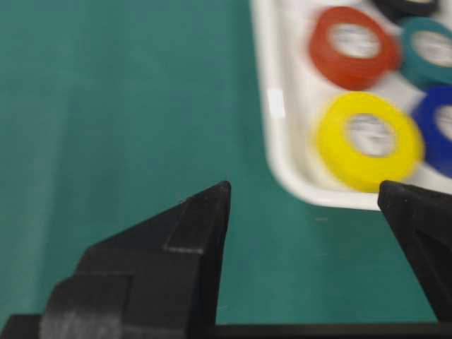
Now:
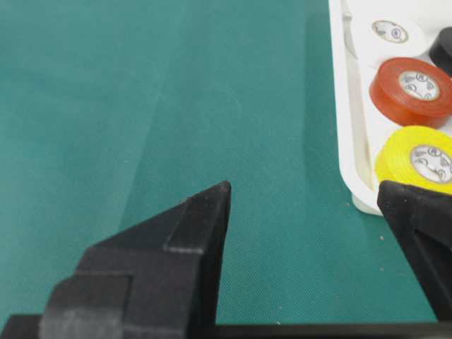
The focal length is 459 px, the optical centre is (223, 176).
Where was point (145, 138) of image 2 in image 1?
[60, 138]
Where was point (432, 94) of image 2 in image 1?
[367, 50]
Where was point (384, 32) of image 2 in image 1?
out of view
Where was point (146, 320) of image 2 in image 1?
on the gripper
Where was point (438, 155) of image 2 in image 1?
[375, 124]
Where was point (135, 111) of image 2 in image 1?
[45, 105]
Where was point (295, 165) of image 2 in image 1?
[228, 149]
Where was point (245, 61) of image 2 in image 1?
[166, 25]
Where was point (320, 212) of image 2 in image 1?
[256, 201]
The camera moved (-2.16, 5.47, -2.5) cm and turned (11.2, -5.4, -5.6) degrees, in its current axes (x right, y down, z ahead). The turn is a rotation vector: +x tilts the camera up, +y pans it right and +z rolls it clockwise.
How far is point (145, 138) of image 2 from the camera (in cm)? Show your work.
In image 1: (60, 138)
Lens distortion: small
With the camera's turn undone = (60, 138) rotated by (-11.2, 5.4, 5.6) degrees = (107, 214)
Disparity in y = 214 - 138 = 76 px
Pixels from centre = 214 - 176 = 38 px
Depth = (focal length · move down - pixels from centre · move ahead) / disparity = (459 · 5.47 - 38 · (-2.5)) / 76 = (2510.73 - (-95)) / 76 = 2605.73 / 76 = 34.3 cm
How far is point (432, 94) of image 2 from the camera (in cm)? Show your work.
In image 1: (367, 50)
Lens distortion: small
With the camera's turn undone = (367, 50) rotated by (-11.2, 5.4, 5.6) degrees = (418, 157)
Disparity in y = 157 - 94 = 63 px
Pixels from centre = 157 - 176 = -19 px
Depth = (focal length · move down - pixels from centre · move ahead) / disparity = (459 · 5.47 - (-19) · (-2.5)) / 63 = (2510.73 - 47.5) / 63 = 2463.23 / 63 = 39.1 cm
